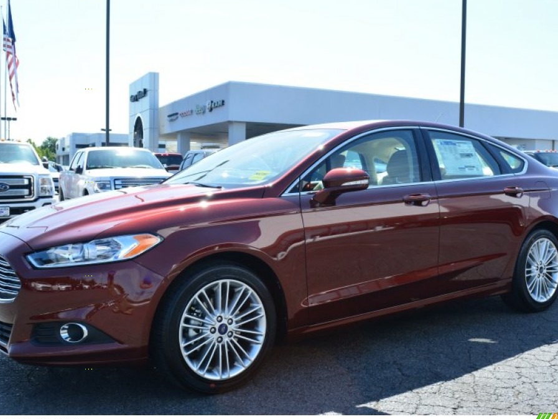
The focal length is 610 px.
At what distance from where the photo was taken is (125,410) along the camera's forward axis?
11.0ft

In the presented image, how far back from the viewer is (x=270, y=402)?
3475 millimetres

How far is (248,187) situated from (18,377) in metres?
1.88

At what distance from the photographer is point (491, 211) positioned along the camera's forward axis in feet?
16.1

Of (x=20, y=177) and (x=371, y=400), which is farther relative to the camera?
(x=20, y=177)

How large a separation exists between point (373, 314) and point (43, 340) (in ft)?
7.09

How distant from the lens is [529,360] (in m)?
4.21

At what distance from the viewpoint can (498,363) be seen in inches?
163

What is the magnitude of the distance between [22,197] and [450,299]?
27.1 feet

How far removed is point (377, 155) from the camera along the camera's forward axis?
4.53 meters

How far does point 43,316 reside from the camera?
323cm

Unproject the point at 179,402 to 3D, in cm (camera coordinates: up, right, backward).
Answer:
(-109, -56, -346)

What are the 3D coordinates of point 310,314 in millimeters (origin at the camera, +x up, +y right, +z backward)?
(-674, 199, -3914)

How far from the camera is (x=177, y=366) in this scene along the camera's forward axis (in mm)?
3393

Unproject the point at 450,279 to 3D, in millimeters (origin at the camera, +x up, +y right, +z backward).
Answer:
(-533, 1308, -4666)

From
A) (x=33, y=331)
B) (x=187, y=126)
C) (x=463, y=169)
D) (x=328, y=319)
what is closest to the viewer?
(x=33, y=331)

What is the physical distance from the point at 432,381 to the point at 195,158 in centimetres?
1448

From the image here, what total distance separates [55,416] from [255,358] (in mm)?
1153

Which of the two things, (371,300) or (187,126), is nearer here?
(371,300)

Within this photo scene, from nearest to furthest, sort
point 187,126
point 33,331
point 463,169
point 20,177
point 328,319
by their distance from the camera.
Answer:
1. point 33,331
2. point 328,319
3. point 463,169
4. point 20,177
5. point 187,126

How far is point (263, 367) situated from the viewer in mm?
4066

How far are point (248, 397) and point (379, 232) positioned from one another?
4.71 ft

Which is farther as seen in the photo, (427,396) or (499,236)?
(499,236)
